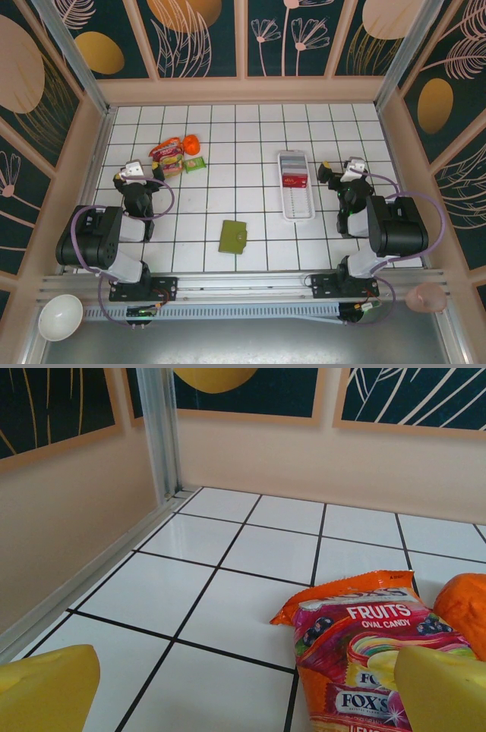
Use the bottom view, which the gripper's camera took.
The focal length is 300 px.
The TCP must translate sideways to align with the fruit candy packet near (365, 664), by 7.0 cm to the right.
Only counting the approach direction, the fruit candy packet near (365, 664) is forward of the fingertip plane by 5.8 cm.
